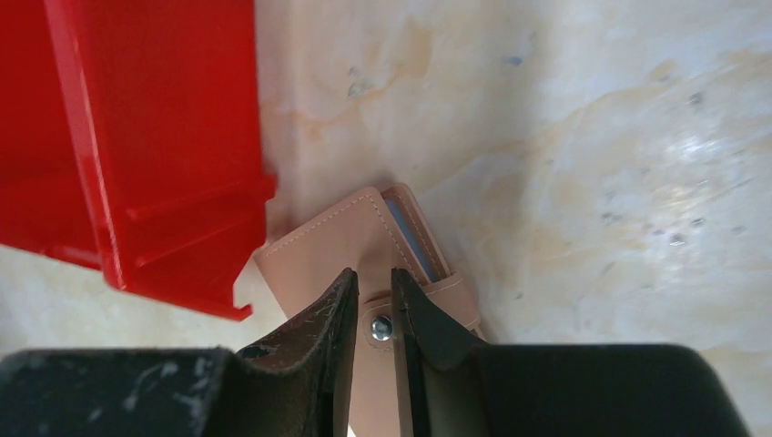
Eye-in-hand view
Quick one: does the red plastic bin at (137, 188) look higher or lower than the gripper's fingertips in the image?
higher
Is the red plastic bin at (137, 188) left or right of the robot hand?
left
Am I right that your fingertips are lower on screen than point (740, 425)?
no
